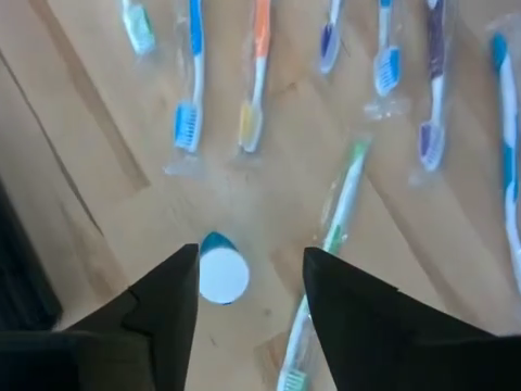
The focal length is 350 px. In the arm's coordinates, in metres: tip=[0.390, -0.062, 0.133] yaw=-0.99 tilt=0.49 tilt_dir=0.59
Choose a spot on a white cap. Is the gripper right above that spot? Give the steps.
White cap: at (225, 275)
Where the gripper would land: (241, 257)
Offset right in the picture: about -0.008 m
Offset up in the picture: about -0.009 m
Picture right, in the arm's axes = (cos(yaw), sin(yaw)) = (cos(-0.99), sin(-0.99)) = (0.549, -0.836)
Picture up, in the arm's axes = (-sin(yaw), cos(yaw)) = (0.836, 0.549)
Move = offset right * picture right + offset up * picture up = -0.008 * (0.549, -0.836) + (-0.009) * (0.836, 0.549) = (-0.012, 0.002) m
Goal = tip + move = (0.390, -0.062) + (-0.012, 0.002) = (0.378, -0.060) m
Distance to move = sqrt((-0.012)^2 + 0.002^2) = 0.012 m
Lined up (within 0.02 m)? 0.012 < 0.02, so yes
